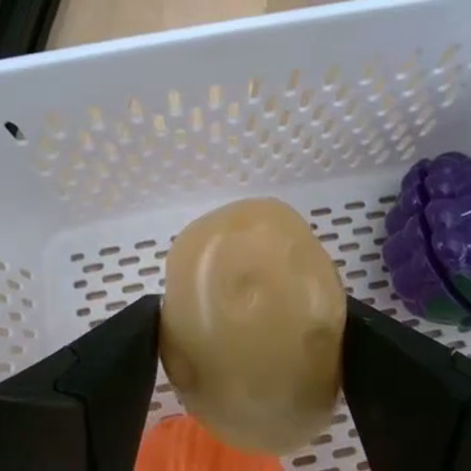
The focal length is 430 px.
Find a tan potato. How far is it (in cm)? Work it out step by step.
Position in the image: (253, 309)
Edges: (161, 316), (342, 331)
Apparent span = √((342 − 161)² + (331 − 316)²) = 182 px
True span ≈ 3.7 cm
Depth = focal length × true span ÷ apparent span = 430 × 3.7 ÷ 182 = 8.7 cm
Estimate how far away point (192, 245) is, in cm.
8.7
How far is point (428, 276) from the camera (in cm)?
12.8
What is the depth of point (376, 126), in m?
0.145
